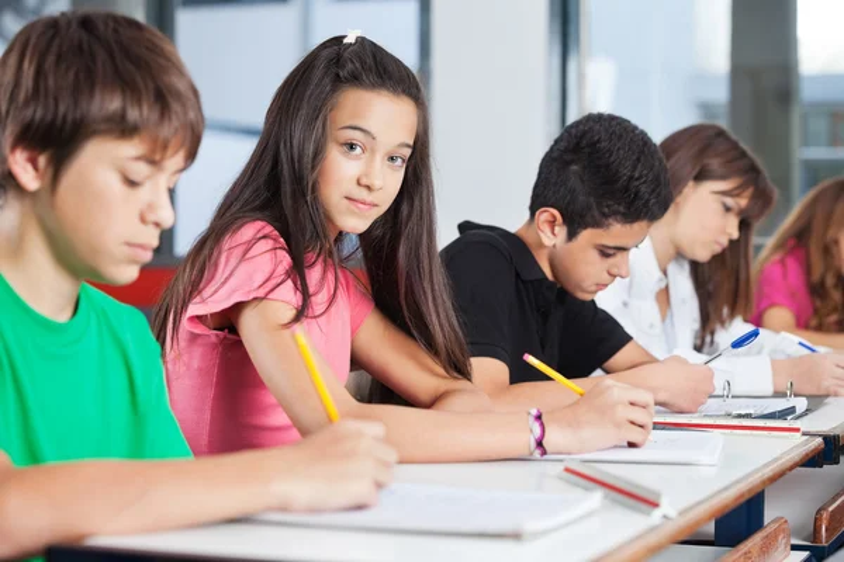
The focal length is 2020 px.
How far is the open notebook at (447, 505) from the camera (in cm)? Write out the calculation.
Edges: (262, 514), (559, 527)
True size ≈ 25.3 cm
Apparent size = √((559 − 262)² + (527 − 514)²) = 297 px
Depth = focal length × true size ÷ apparent size = 2020 × 25.3 ÷ 297 = 172.1 cm
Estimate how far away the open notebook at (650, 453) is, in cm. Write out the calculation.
Edges: (529, 459), (711, 465)
True size ≈ 18.6 cm
Apparent size = √((711 − 529)² + (465 − 459)²) = 182 px
Depth = focal length × true size ÷ apparent size = 2020 × 18.6 ÷ 182 = 206.4 cm
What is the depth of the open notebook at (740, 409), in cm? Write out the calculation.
Edges: (656, 408), (807, 407)
True size ≈ 19.1 cm
Apparent size = √((807 − 656)² + (408 − 407)²) = 151 px
Depth = focal length × true size ÷ apparent size = 2020 × 19.1 ÷ 151 = 255.5 cm
